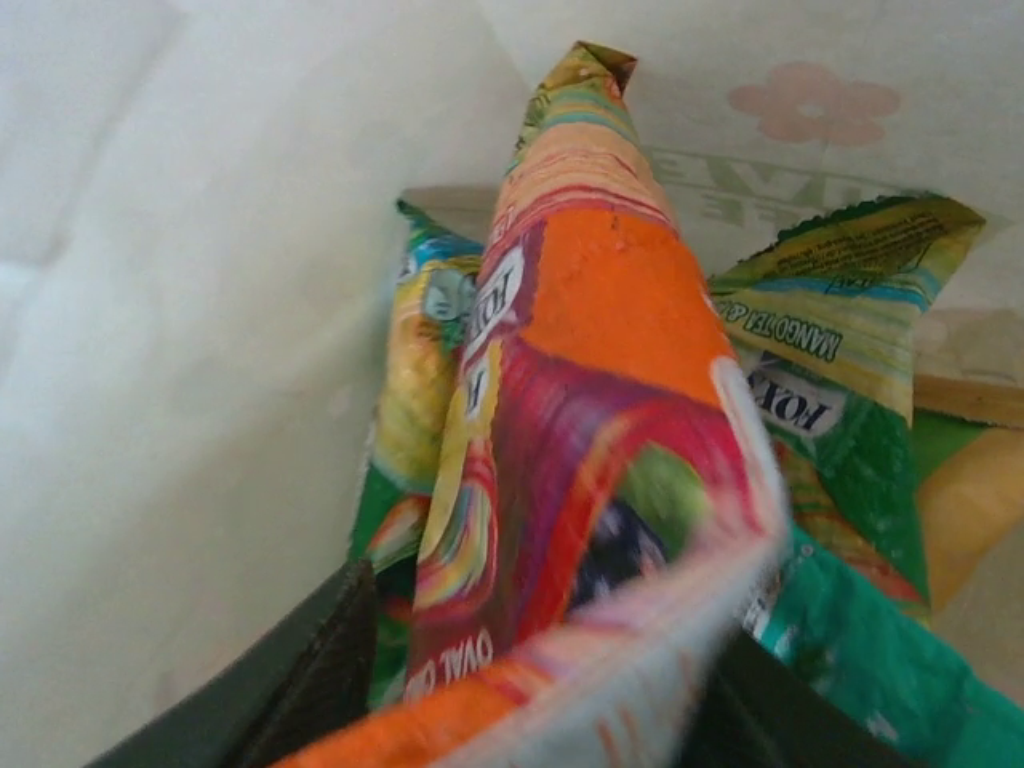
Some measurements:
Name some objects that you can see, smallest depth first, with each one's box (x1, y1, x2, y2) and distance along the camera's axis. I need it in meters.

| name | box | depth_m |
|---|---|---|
| green yellow snack packet | [710, 195, 984, 616] | 0.130 |
| green yellow snack packet | [349, 202, 482, 709] | 0.136 |
| green yellow snack packet | [912, 410, 1024, 613] | 0.137 |

